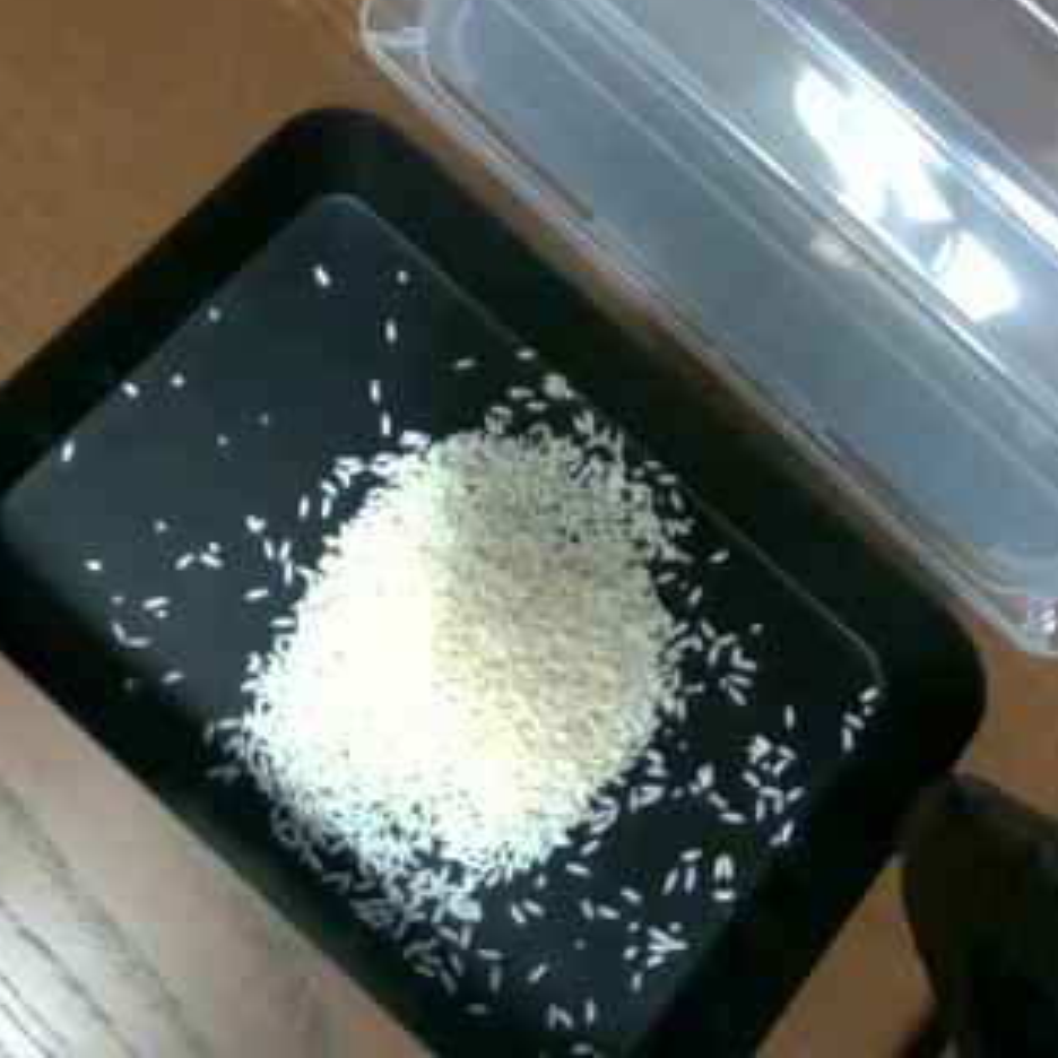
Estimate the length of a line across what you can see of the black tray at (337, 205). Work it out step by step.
Physical size ≈ 28.4 cm
Opposite edges: (107, 293), (820, 951)
Size in the image = sqrt((820 - 107)^2 + (951 - 293)^2) = 970 px
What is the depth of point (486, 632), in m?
0.342
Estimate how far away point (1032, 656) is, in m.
0.367
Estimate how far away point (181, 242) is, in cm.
33.5
